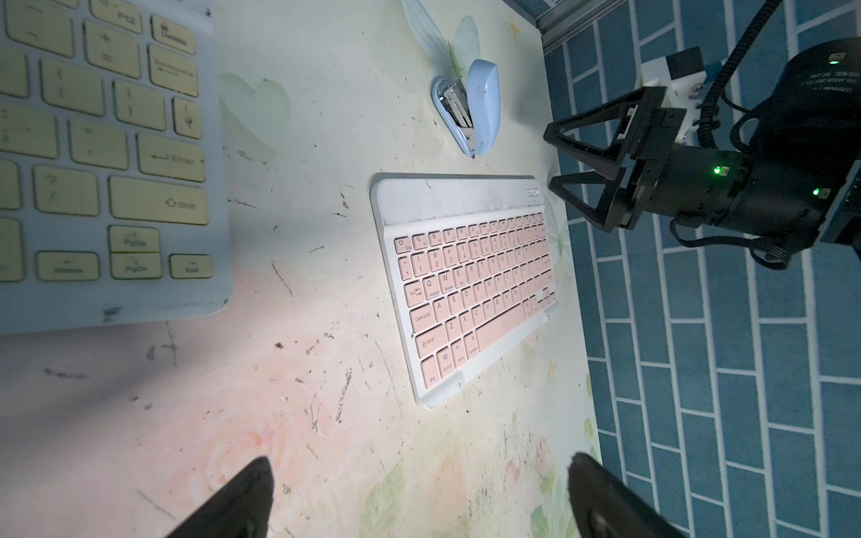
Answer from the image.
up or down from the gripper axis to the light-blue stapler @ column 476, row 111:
up
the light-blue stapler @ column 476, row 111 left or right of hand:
right
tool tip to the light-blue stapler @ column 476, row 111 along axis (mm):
206
